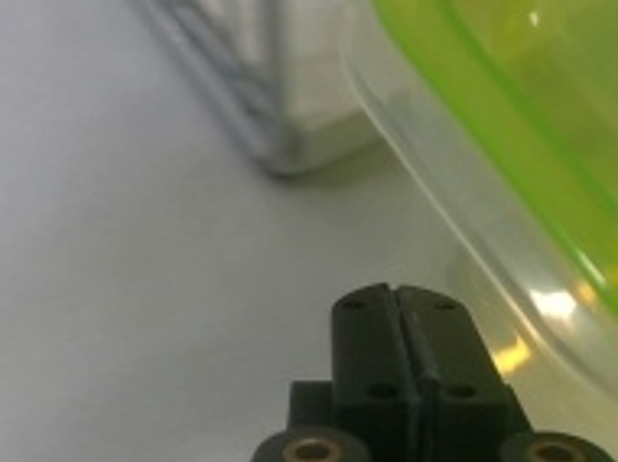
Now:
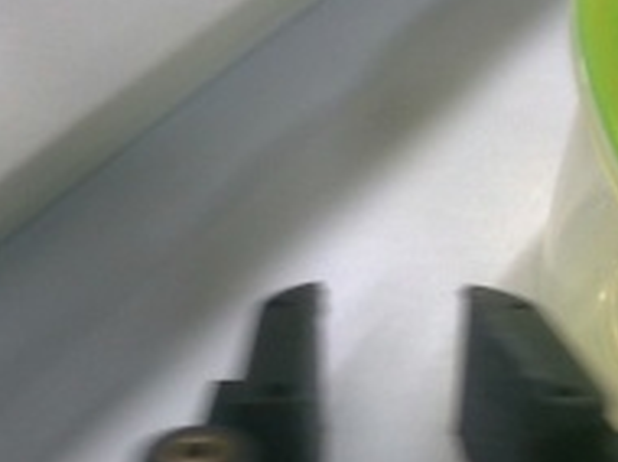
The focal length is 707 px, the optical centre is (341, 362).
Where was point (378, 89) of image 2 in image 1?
out of view
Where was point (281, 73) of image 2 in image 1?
out of view
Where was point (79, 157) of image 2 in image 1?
out of view
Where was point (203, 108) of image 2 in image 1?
out of view
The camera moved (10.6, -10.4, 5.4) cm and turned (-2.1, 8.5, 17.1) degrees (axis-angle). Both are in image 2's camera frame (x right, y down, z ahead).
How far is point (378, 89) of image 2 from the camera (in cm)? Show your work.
Same point in image 1: out of view, so can't triangulate
Depth by eye ≈ 15.2 cm
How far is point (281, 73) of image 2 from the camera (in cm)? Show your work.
Same point in image 1: out of view, so can't triangulate
Depth by eye ≈ 15.2 cm
